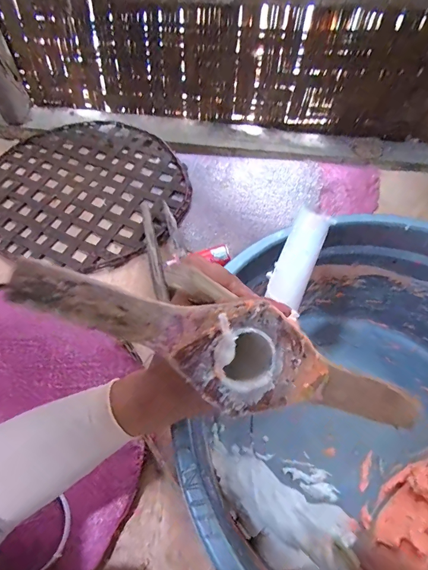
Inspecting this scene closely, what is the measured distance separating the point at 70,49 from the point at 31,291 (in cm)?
84.0

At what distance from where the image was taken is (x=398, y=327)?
0.524 metres

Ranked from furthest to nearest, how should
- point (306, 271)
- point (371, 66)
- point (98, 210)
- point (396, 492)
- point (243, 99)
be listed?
point (243, 99) → point (371, 66) → point (98, 210) → point (396, 492) → point (306, 271)

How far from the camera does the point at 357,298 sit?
0.517 metres

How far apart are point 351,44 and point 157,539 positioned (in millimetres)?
844

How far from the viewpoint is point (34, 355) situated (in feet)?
1.593

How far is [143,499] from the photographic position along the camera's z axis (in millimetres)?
412

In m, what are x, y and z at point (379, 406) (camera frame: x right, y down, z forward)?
(0.111, 0.082, 0.253)

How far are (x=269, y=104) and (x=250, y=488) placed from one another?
0.748 metres

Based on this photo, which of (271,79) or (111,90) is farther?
(111,90)

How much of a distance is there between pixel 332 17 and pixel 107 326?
72.2cm

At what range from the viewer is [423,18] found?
2.145 feet

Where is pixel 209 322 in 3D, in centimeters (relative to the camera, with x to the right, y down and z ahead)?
(-0.3, 2.2, 21.3)

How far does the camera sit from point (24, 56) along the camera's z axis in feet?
2.666

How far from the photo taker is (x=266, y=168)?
0.723m

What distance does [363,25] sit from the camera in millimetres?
668

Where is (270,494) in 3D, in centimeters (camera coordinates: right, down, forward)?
(4.5, 16.9, 29.7)

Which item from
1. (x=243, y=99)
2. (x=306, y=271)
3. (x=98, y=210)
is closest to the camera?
(x=306, y=271)

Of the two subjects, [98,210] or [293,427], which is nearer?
[293,427]

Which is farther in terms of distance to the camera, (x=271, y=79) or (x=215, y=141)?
(x=215, y=141)

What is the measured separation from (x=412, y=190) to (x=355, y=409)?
590 millimetres

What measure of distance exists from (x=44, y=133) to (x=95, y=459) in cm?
73.6

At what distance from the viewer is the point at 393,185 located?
70.9 centimetres
